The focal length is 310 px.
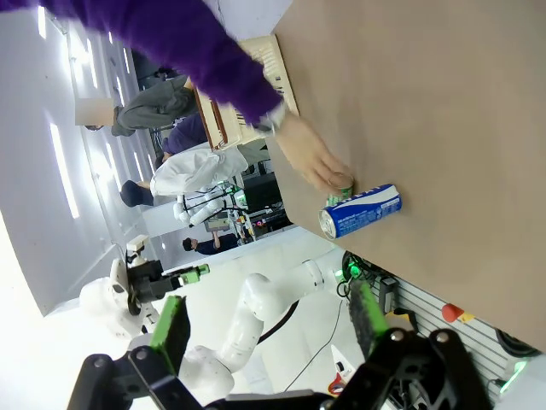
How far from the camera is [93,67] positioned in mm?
4258

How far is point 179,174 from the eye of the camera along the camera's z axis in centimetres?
190.4

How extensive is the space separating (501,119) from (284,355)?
4.303 feet

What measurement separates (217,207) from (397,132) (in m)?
2.749

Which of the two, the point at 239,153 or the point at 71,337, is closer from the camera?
the point at 71,337

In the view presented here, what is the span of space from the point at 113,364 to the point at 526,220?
37.1 cm

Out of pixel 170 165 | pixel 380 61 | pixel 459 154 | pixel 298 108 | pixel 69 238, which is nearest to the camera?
pixel 459 154

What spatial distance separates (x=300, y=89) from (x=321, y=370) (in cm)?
124.2

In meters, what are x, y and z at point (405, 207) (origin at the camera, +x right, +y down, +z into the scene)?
(0.216, -0.007, 0.470)

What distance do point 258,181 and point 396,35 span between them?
10.179 feet

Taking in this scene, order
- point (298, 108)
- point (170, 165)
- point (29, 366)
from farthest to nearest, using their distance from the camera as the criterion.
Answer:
point (170, 165) > point (29, 366) > point (298, 108)

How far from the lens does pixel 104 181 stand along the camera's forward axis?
399.4 centimetres

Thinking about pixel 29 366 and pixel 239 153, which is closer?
pixel 29 366

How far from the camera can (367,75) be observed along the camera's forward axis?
44.9 cm

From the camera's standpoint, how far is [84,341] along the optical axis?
130.7 cm

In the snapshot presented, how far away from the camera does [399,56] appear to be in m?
0.361

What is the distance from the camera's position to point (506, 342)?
0.394 metres

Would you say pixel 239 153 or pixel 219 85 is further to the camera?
pixel 239 153

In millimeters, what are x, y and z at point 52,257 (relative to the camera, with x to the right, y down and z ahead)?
(-2040, 426, 2288)

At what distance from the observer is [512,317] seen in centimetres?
28.9

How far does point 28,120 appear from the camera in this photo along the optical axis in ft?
7.476

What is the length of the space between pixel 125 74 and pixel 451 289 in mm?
7366

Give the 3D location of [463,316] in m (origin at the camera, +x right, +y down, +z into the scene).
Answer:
(0.346, 0.191, 0.459)
